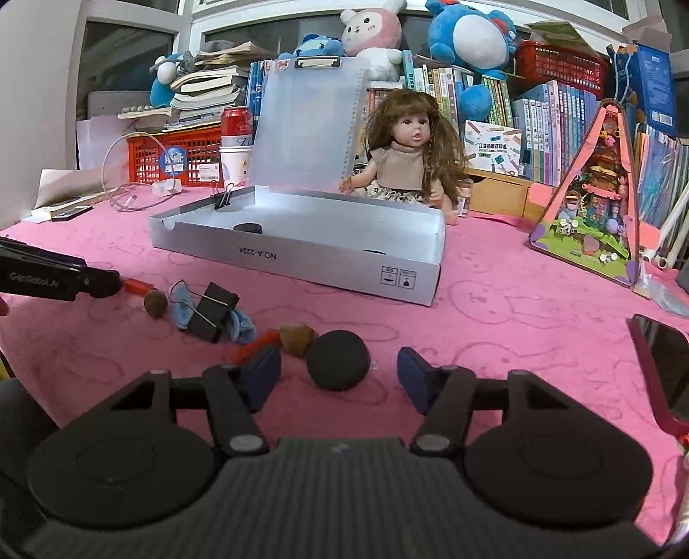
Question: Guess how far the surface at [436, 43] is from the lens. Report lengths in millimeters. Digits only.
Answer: 523

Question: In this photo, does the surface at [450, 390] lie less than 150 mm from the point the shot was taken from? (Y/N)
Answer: Y

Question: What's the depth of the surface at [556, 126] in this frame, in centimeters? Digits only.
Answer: 49.5

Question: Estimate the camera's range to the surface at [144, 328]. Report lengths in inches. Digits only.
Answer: 7.4

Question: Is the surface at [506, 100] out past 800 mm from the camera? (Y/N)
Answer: N

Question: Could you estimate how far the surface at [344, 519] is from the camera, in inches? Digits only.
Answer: 1.5

